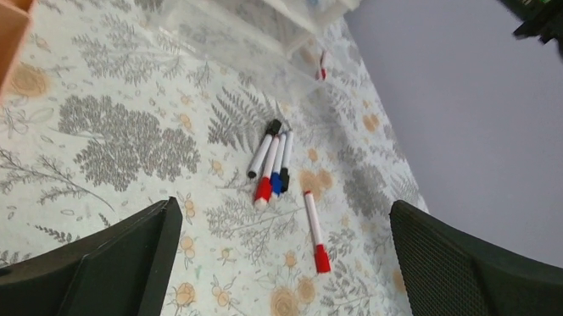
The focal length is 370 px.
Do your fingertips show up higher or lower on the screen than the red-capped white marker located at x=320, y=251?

Higher

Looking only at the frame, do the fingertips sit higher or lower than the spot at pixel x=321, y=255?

Higher

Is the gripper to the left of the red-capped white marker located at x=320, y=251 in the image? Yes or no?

Yes

